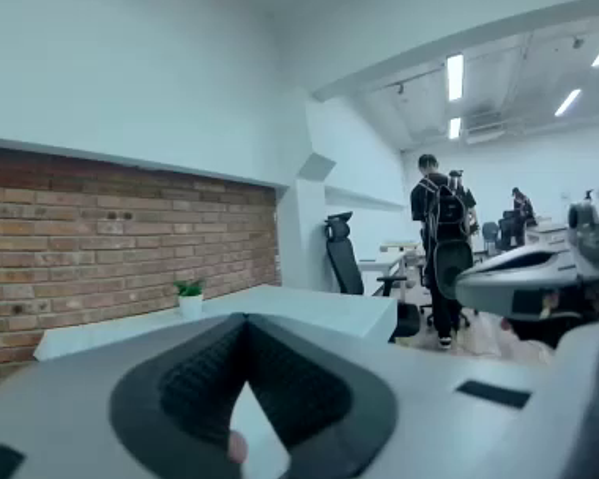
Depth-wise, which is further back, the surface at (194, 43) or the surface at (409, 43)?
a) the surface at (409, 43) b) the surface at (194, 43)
a
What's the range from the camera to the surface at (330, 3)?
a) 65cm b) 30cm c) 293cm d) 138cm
d
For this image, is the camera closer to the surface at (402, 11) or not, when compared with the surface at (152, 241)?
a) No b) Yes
a
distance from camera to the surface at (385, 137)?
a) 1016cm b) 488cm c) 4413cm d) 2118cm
b
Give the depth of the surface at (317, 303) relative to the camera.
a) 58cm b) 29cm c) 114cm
c
